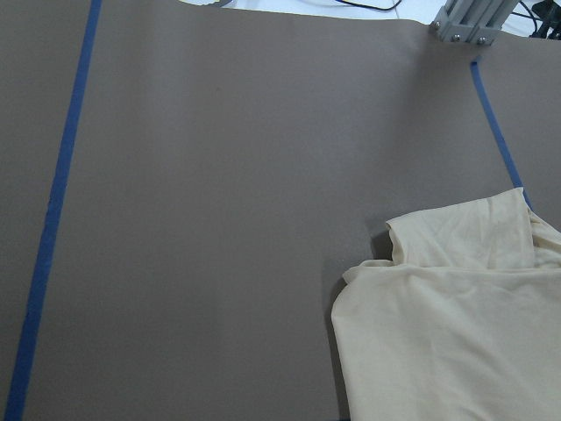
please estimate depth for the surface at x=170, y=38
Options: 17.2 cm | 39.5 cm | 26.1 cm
39.5 cm
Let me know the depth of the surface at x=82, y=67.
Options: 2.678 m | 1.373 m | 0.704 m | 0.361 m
0.361 m
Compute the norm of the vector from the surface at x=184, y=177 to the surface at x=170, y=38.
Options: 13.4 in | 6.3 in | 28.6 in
6.3 in
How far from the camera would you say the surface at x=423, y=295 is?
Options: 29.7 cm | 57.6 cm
29.7 cm
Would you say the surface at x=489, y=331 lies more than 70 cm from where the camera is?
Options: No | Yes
No
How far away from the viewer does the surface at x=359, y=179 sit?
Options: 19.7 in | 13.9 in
13.9 in
